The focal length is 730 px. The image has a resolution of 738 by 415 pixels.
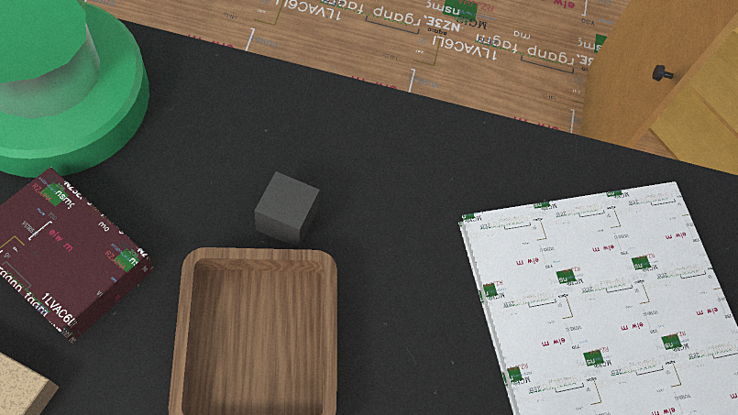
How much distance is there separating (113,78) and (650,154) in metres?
0.401

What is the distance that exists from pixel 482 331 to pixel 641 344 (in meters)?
0.106

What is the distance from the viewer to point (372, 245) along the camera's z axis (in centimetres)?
50.8

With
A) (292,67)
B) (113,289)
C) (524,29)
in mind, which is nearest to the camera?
(113,289)

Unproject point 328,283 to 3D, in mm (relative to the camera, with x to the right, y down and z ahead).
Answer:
(-26, 48, 466)

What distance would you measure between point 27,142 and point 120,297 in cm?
11.7

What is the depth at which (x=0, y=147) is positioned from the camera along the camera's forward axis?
47.2 centimetres

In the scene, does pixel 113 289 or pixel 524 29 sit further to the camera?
pixel 524 29

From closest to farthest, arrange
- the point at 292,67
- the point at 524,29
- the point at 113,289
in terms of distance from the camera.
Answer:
1. the point at 113,289
2. the point at 292,67
3. the point at 524,29

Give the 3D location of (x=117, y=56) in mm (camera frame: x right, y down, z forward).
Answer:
(-174, -105, 510)

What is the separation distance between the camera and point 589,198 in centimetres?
52.8

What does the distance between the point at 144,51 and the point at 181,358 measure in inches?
9.69

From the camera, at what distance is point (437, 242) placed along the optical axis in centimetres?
51.4

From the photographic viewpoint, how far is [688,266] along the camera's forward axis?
1.684 feet

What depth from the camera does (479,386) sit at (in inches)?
18.66

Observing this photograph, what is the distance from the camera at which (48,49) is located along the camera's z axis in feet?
1.322

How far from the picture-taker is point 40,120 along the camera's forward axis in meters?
0.483

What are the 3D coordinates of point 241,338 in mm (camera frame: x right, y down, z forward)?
(-81, 84, 468)

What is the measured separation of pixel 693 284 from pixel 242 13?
1.401 m

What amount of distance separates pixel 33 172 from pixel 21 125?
1.29 inches

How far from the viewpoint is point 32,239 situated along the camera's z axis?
1.492ft
